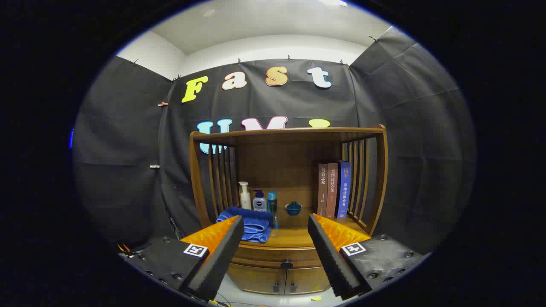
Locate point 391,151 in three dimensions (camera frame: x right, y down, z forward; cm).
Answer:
(81.5, -6.6, 73.7)

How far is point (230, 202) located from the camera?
575 mm

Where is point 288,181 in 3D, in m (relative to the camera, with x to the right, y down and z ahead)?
(0.064, 0.128, 0.682)

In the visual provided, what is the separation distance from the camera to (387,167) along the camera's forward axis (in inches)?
11.97

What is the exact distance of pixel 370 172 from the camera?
83.0 centimetres

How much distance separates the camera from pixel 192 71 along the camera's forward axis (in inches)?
44.60

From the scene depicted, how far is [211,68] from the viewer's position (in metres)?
1.13

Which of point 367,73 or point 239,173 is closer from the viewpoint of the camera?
point 239,173

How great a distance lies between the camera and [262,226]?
1.295ft

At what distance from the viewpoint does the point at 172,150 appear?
102.2 centimetres

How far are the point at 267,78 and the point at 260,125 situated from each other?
57.3cm

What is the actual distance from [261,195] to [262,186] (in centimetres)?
11.2

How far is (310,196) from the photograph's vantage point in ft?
2.20

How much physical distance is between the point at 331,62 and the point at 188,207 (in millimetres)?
2256

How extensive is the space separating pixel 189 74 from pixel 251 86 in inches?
35.23

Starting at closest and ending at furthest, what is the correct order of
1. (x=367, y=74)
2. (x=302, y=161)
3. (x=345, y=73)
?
(x=302, y=161) → (x=367, y=74) → (x=345, y=73)

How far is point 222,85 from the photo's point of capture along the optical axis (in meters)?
1.10

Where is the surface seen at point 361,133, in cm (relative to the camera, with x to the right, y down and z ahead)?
(23.6, -8.1, 33.0)

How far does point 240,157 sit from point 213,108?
0.73m

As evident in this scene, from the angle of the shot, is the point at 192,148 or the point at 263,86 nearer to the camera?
the point at 192,148

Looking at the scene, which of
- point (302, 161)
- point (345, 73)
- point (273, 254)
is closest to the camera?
point (273, 254)

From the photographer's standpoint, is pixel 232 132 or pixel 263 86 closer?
pixel 232 132

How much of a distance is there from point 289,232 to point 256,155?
438 mm
